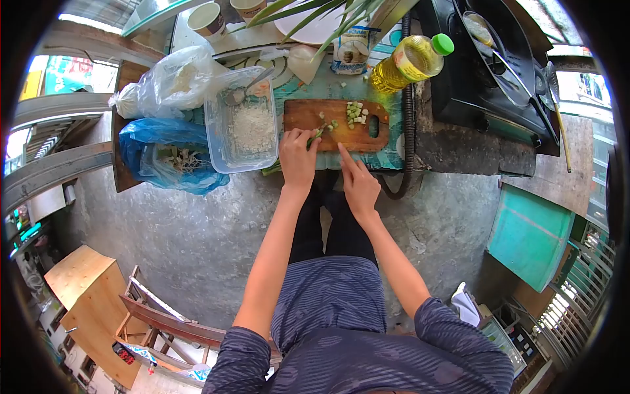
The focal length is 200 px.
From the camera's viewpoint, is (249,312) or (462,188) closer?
(249,312)

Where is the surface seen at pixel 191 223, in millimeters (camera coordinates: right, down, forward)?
(-973, 231, 1354)

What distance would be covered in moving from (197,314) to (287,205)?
226.1cm

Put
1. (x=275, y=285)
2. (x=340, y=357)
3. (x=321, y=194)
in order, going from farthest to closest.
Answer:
(x=321, y=194), (x=275, y=285), (x=340, y=357)

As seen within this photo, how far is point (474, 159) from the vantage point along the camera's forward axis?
477 mm

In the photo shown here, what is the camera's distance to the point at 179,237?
54.63 inches

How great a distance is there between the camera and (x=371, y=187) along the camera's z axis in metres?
0.414

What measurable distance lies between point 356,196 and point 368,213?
0.044 metres

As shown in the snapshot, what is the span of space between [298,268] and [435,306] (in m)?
0.361

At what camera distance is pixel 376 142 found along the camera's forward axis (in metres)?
0.437

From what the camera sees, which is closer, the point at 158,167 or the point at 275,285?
the point at 275,285

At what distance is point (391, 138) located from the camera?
0.451m

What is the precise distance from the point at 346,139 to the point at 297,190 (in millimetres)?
168

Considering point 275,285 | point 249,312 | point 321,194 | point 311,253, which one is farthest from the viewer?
point 321,194

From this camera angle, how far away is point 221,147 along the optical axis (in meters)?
0.387

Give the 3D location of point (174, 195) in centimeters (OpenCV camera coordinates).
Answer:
(-108.2, 1.4, 127.9)

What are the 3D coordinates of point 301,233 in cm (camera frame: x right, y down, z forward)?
(-4.9, 13.5, 69.1)

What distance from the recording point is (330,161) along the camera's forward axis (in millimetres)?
452

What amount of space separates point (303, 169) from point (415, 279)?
0.295 metres

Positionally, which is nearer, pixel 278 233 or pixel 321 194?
pixel 278 233

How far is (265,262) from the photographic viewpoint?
305 millimetres

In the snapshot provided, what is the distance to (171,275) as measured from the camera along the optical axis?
1.557m

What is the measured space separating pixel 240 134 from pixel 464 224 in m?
2.084
